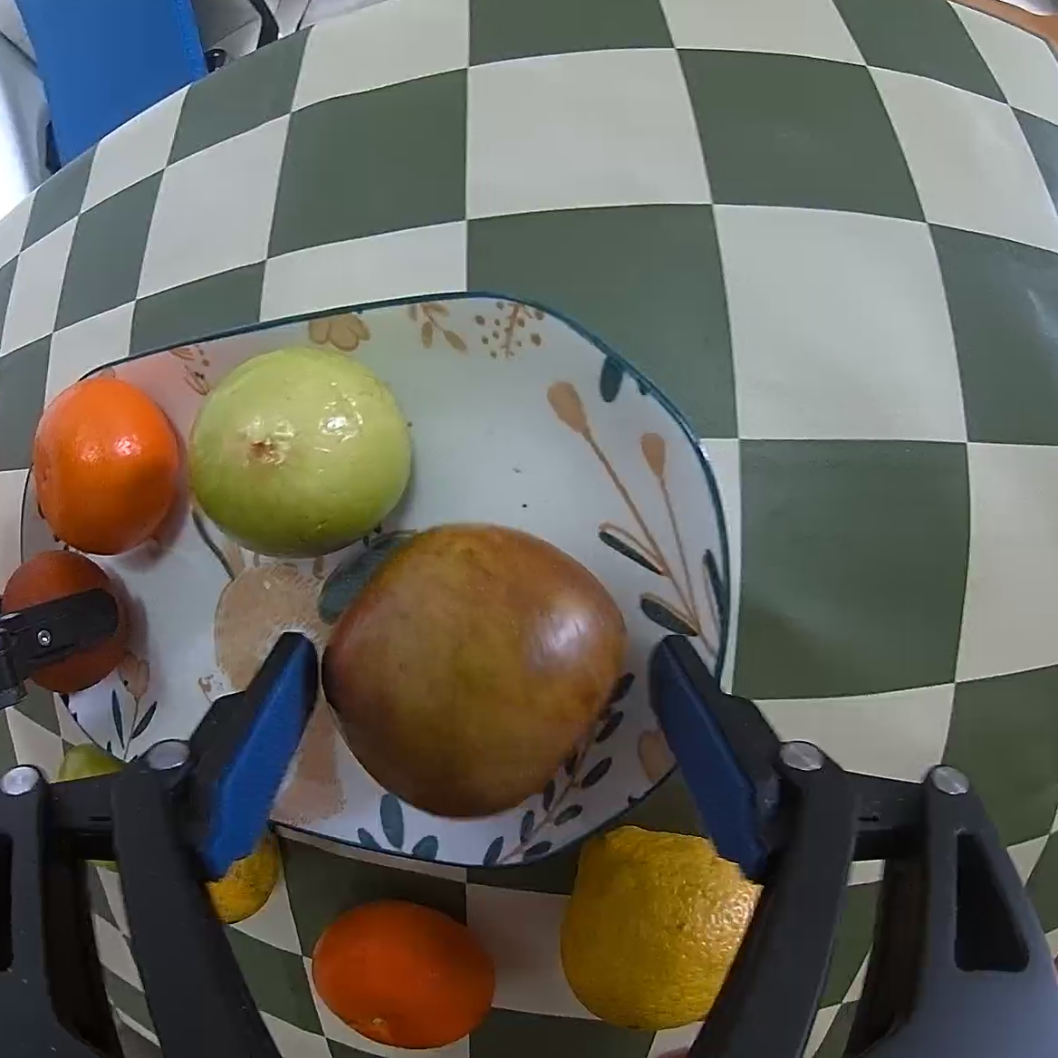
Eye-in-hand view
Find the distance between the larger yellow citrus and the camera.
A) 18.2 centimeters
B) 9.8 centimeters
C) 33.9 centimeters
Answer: B)
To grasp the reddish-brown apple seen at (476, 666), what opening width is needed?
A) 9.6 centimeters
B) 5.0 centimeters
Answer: B)
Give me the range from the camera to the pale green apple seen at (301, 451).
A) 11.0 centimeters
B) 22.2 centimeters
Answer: A)
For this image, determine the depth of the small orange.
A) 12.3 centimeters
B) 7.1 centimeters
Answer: A)
